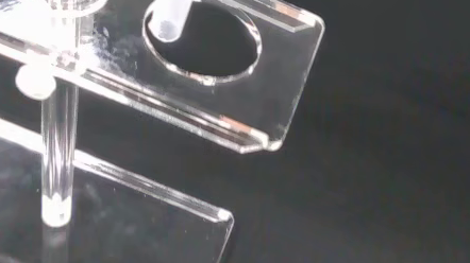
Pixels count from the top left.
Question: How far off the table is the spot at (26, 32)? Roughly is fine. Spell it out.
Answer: Eighteen centimetres

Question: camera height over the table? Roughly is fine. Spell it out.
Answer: Thirty-six centimetres

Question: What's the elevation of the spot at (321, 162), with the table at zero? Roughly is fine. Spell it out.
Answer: Zero centimetres

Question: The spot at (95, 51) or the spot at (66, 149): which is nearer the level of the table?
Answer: The spot at (66, 149)

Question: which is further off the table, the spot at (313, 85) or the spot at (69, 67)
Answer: The spot at (69, 67)

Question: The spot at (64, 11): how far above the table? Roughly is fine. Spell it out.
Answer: Eighteen centimetres

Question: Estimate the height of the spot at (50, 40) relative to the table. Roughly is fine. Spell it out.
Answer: Eighteen centimetres

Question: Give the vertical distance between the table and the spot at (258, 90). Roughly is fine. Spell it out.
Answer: Nineteen centimetres

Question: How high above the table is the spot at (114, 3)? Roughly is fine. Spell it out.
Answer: Eighteen centimetres

